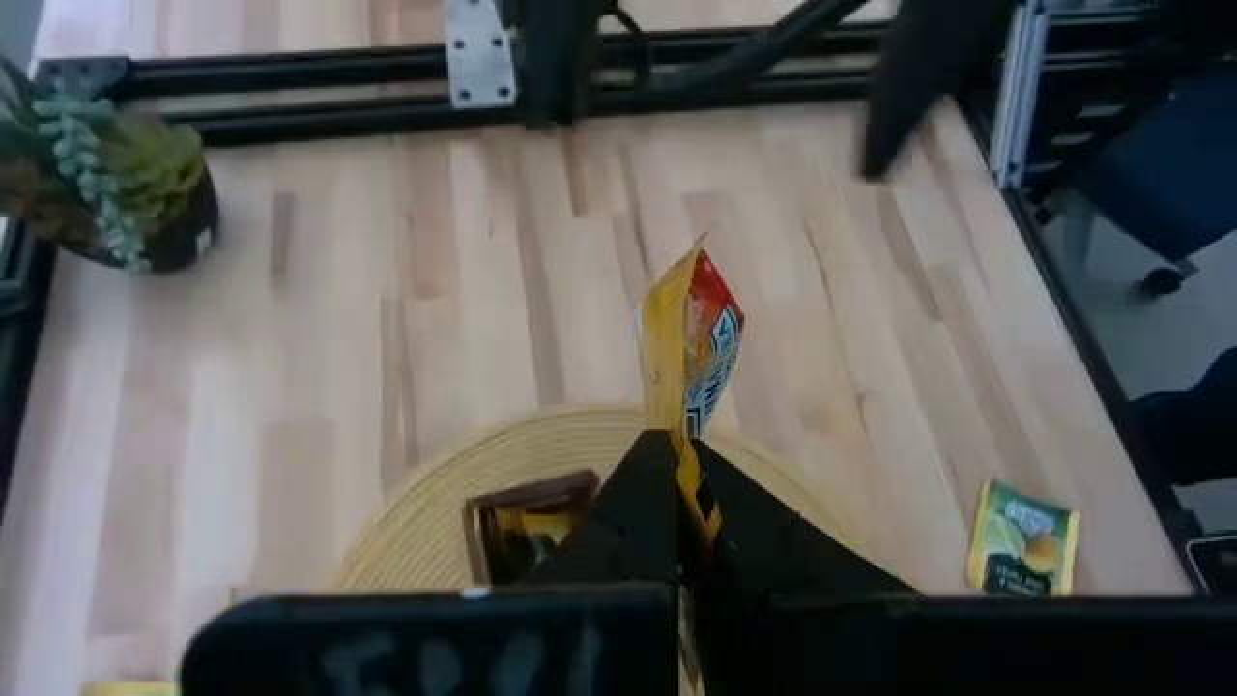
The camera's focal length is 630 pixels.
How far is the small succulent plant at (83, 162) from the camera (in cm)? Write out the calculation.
Real span ~ 8.8 cm
Edge pixels: (54, 241), (107, 101)
Apparent span = sqrt((107 - 54)**2 + (241 - 101)**2) = 150 px
Distance = focal length * real span / apparent span = 630 * 8.8 / 150 = 37.0 cm
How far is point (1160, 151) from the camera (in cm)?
115.2
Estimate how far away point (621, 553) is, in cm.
6.5
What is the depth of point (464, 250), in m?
0.46
